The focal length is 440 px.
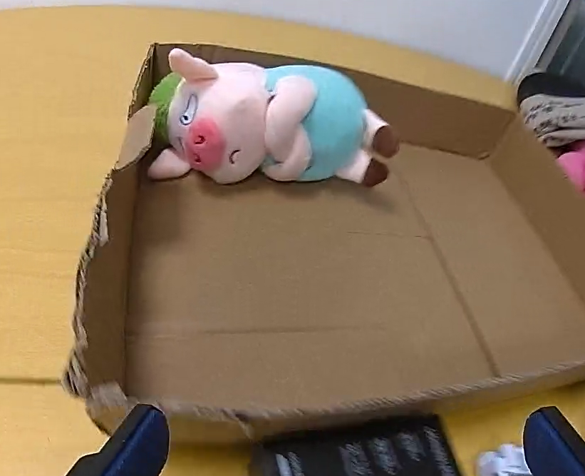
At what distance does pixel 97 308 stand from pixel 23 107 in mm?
363

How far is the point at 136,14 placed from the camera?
72.3cm

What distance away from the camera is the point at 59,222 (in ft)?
1.015

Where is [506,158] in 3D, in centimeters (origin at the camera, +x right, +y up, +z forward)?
(27.9, 11.0, 52.1)

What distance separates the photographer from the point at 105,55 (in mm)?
553

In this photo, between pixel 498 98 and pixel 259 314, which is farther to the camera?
pixel 498 98

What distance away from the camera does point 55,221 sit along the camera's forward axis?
0.309 m

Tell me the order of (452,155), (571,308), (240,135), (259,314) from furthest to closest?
(452,155)
(571,308)
(240,135)
(259,314)

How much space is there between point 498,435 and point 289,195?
0.259m

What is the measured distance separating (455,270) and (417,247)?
0.131 feet

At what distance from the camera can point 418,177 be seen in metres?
0.472

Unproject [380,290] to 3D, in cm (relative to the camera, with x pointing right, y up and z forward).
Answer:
(6.7, -4.0, 32.8)

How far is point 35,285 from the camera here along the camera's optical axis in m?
0.262

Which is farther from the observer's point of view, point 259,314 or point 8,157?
point 8,157

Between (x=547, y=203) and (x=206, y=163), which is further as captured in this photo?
(x=547, y=203)

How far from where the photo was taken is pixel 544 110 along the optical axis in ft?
2.299

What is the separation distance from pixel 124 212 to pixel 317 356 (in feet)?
0.515

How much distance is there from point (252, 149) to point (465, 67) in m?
0.896

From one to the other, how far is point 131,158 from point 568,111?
29.13 inches

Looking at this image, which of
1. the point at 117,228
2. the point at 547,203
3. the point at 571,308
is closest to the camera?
the point at 117,228

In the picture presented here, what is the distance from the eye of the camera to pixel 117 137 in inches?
16.07

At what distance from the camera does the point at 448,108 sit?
19.52 inches

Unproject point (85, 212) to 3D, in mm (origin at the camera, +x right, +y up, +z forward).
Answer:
(-167, 23, 324)
